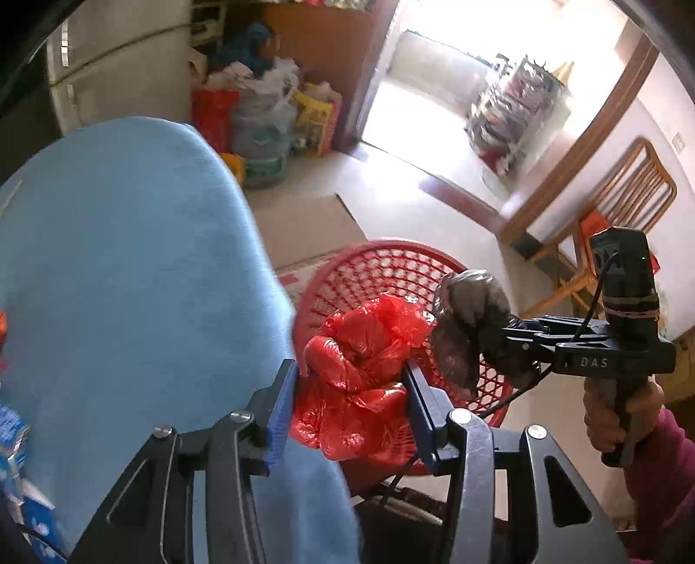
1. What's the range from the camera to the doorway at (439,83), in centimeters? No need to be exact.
~248 cm
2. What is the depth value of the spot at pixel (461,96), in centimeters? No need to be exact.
~251 cm
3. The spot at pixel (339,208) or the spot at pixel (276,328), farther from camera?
The spot at pixel (339,208)
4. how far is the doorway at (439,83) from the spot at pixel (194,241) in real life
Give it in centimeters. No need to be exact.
~382 cm
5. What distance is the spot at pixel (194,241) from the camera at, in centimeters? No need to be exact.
~20 cm
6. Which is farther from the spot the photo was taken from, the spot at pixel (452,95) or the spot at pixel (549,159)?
The spot at pixel (452,95)
